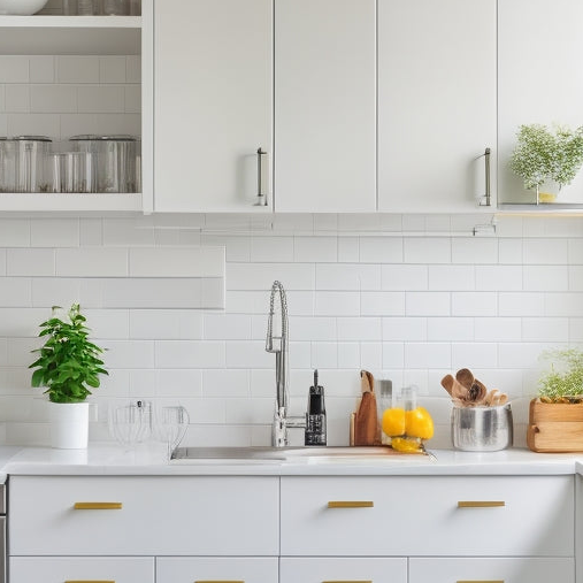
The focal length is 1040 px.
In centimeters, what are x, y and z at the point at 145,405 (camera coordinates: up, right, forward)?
(-36, -46, 324)

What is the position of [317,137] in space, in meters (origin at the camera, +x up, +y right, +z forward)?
(0.45, 0.08, 3.06)

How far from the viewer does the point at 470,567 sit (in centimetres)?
294

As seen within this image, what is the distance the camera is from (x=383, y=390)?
3387 millimetres

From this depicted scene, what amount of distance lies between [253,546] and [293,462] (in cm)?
26

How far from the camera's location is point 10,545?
2.89 metres

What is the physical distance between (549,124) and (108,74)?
1.42 m

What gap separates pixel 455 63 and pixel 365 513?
52.7 inches

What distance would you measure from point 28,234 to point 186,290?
0.55 meters

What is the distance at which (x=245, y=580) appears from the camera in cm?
291

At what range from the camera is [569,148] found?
3.02m

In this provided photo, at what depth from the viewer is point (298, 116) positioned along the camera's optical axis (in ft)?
10.0

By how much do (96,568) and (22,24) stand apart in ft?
5.22

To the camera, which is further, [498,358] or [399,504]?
[498,358]

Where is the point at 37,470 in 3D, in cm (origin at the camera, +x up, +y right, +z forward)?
(-50, -71, 289)

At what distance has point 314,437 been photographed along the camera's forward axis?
3.29 m

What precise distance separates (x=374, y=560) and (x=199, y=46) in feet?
5.14

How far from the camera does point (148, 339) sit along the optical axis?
11.2 feet

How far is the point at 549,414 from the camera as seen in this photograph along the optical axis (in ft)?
10.5
